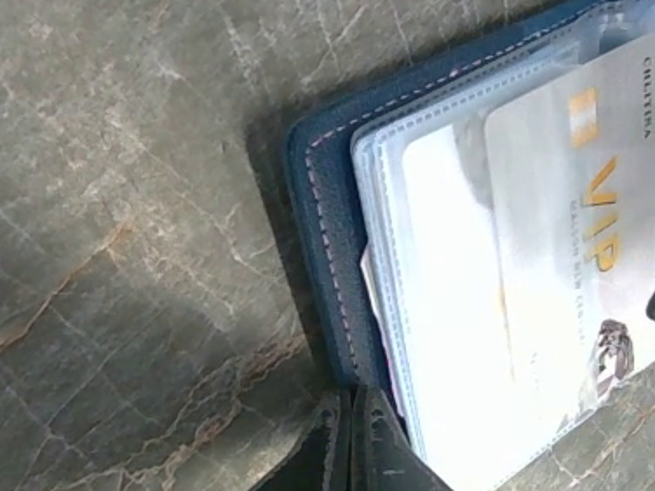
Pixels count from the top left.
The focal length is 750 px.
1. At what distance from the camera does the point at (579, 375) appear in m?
0.180
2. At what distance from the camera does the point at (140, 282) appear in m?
0.121
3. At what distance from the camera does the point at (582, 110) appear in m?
0.154
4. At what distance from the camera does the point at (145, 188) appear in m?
0.118
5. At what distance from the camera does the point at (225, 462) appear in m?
0.138
